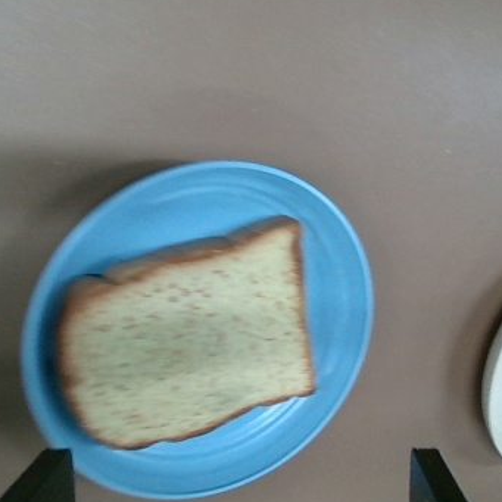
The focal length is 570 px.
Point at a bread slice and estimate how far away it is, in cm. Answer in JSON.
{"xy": [189, 337], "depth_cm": 31.1}
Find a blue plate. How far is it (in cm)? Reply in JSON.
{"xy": [198, 200], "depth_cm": 31.0}
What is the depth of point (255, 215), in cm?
33.0
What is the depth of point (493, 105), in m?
0.397
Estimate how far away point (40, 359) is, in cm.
28.7
